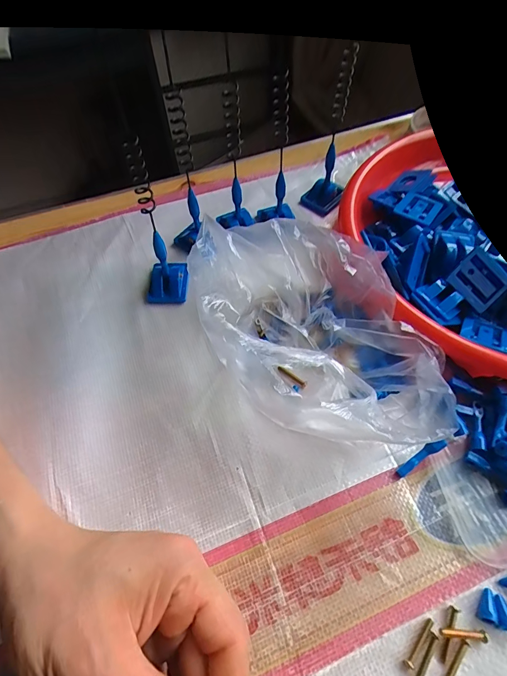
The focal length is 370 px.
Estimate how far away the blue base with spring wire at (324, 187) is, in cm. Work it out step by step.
Opposite edges: (359, 42), (310, 212)
True size ≈ 16.5 cm
Apparent size = √((359 − 310)² + (212 − 42)²) = 177 px
Distance from the camera = focal length × true size ÷ apparent size = 370 × 16.5 ÷ 177 = 34.5 cm
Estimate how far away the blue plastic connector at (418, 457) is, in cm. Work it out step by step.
Opposite edges: (396, 475), (444, 440)
True size ≈ 4.0 cm
Apparent size = √((444 − 396)² + (475 − 440)²) = 59 px
Distance from the camera = focal length × true size ÷ apparent size = 370 × 4.0 ÷ 59 = 25.1 cm
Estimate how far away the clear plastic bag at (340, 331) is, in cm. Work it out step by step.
Opposite edges: (203, 220), (452, 437)
True size ≈ 24.4 cm
Apparent size = √((452 − 203)² + (437 − 220)²) = 330 px
Distance from the camera = focal length × true size ÷ apparent size = 370 × 24.4 ÷ 330 = 27.4 cm
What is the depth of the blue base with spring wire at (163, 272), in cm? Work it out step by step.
Opposite edges: (136, 135), (162, 305)
True size ≈ 13.4 cm
Apparent size = √((162 − 136)² + (305 − 135)²) = 172 px
Distance from the camera = focal length × true size ÷ apparent size = 370 × 13.4 ÷ 172 = 28.8 cm
